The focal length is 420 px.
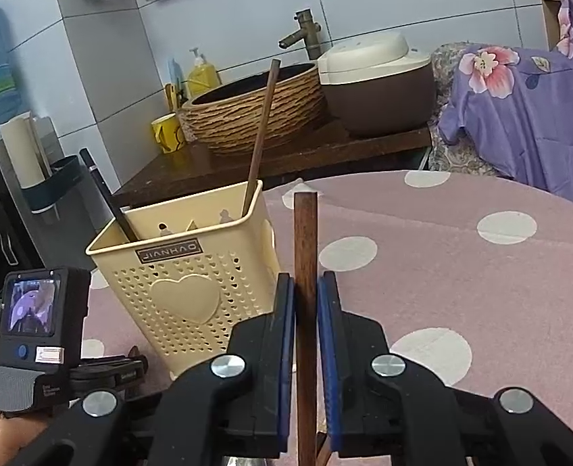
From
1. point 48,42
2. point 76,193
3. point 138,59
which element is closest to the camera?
point 48,42

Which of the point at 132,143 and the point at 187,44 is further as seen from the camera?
the point at 187,44

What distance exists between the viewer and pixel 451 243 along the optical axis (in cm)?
43.4

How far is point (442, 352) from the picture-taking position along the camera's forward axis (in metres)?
0.314

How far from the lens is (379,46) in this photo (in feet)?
2.354

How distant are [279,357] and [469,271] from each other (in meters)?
0.350

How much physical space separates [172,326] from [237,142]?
2.150 feet

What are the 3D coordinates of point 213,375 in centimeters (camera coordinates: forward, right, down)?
(8.1, -1.5, 2.9)

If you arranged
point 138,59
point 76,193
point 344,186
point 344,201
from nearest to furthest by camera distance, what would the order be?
point 344,201
point 344,186
point 76,193
point 138,59

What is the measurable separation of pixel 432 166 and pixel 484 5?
638 millimetres

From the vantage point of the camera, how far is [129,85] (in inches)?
44.62

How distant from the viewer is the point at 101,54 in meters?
1.006

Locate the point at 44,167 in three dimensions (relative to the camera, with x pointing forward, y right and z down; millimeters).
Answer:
(871, -586, -140)

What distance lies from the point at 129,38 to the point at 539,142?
3.849 feet

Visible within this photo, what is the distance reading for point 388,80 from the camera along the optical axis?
72.4 cm

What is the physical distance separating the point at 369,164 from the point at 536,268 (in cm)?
56.4

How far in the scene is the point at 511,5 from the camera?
98.4cm

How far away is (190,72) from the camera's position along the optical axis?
47.43 inches

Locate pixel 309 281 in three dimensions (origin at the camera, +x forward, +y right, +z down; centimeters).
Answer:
(12.3, 0.7, 1.5)

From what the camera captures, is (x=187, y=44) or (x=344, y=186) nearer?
(x=344, y=186)

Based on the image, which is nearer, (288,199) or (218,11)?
(288,199)

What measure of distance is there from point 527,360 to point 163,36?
4.417 ft

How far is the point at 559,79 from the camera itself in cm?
67.7
